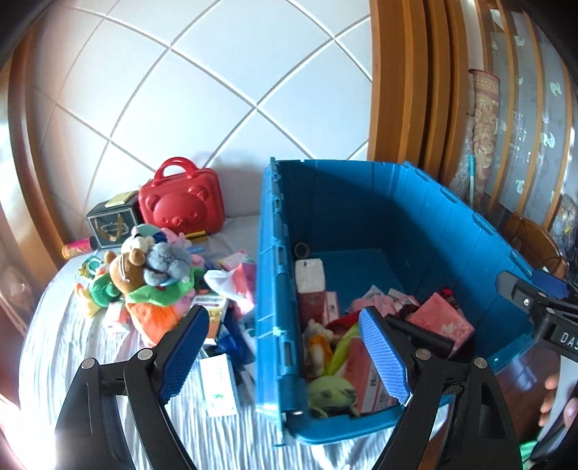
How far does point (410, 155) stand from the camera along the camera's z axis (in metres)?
0.729

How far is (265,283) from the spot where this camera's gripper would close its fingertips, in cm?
8.8

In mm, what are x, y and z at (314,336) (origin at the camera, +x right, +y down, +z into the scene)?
(47, 142, 329)

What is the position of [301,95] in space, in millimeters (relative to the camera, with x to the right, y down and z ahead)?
(63, -553, 682)

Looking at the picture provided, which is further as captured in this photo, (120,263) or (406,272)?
(406,272)

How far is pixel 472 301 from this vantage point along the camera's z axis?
1.004ft

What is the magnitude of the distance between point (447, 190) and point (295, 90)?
0.613 meters

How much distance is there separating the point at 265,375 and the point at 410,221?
1.840ft

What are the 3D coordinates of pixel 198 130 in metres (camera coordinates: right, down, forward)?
(-0.315, -0.425, 0.692)

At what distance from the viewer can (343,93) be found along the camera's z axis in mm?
691

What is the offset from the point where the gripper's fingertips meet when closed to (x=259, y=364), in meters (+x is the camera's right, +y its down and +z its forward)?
(-0.019, 0.057, 0.026)

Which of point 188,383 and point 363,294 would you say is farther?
point 363,294

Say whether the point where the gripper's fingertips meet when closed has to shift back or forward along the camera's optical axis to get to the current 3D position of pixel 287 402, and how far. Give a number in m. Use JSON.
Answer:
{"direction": "back", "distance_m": 0.019}

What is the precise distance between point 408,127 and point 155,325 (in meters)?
1.012

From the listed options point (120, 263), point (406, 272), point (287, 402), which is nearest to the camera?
point (287, 402)

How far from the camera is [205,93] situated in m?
0.615

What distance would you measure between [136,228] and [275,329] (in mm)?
532

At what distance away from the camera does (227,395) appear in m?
0.335

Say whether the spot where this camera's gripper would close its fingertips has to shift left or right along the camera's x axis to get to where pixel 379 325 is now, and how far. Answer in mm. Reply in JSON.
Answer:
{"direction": "right", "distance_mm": 46}

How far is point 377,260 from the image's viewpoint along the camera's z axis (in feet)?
2.194

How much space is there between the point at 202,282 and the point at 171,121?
59.8cm

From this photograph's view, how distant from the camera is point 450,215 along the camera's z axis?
0.380 m

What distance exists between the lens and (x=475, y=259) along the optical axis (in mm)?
308

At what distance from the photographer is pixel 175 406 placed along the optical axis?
0.327 m

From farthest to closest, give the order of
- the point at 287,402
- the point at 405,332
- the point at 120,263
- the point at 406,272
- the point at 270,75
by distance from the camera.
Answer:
the point at 270,75, the point at 406,272, the point at 120,263, the point at 405,332, the point at 287,402

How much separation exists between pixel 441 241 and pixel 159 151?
3.115ft

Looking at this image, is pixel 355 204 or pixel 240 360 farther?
pixel 355 204
